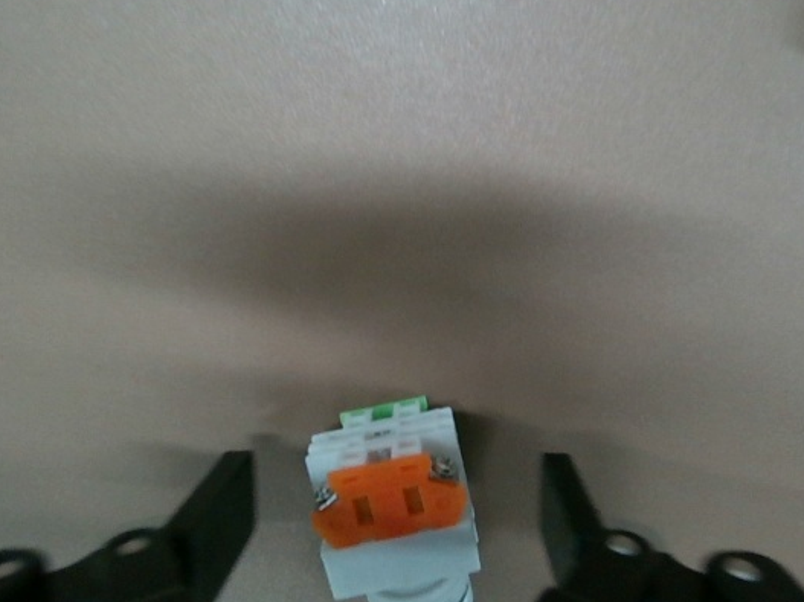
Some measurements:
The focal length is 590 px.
finger-to-white button at (391, 511) gap:
2.1 centimetres.
